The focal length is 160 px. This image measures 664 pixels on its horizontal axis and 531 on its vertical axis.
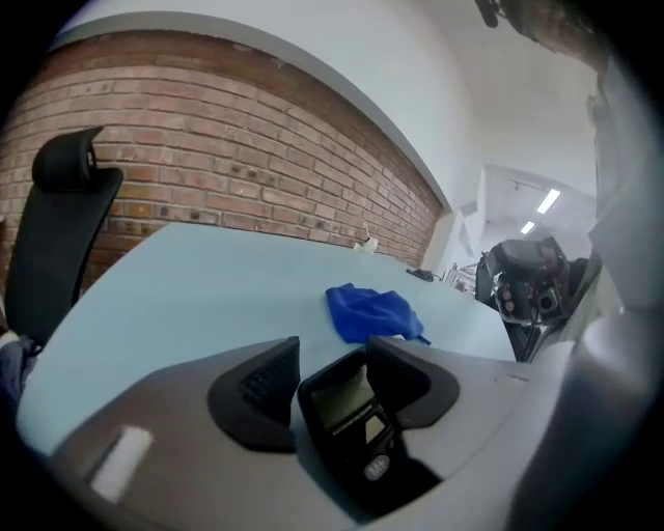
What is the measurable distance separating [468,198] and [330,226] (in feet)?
5.739

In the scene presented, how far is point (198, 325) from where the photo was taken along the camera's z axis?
0.131m

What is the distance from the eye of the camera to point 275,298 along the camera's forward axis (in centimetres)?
23.9

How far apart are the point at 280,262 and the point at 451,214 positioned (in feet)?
6.236

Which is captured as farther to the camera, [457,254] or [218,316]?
[457,254]

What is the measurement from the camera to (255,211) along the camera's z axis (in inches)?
21.36

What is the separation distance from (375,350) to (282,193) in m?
0.628

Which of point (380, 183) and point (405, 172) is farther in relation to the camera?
point (405, 172)

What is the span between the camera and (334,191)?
70.9 cm

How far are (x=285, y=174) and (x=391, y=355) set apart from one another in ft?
2.151

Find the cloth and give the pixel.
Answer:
(370, 311)

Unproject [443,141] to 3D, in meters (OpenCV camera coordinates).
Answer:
(0.838, -0.914, 0.845)

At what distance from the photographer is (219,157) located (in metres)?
0.395

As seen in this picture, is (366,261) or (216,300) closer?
(216,300)

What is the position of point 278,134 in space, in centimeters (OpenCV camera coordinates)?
(-19.7, -48.1, 46.9)

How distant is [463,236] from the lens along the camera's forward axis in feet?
5.268

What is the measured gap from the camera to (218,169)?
410mm

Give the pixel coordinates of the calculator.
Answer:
[348,415]

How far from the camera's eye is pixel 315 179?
0.632 metres
